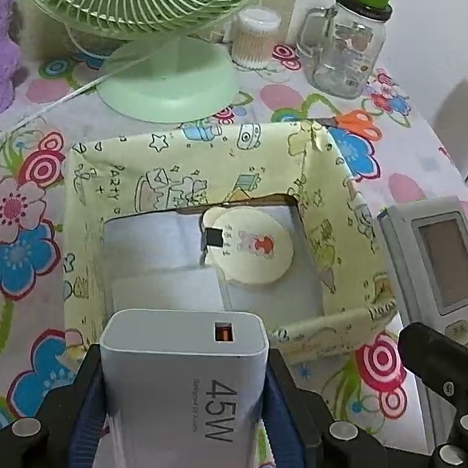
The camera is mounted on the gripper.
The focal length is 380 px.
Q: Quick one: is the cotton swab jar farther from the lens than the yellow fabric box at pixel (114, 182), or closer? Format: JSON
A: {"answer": "farther"}
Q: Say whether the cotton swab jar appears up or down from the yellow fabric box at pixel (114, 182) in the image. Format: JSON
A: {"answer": "up"}
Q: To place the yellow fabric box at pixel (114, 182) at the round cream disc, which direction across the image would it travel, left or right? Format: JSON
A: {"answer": "right"}
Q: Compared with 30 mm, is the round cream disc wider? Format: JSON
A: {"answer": true}
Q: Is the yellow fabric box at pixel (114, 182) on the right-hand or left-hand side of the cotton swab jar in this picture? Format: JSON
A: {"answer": "left"}
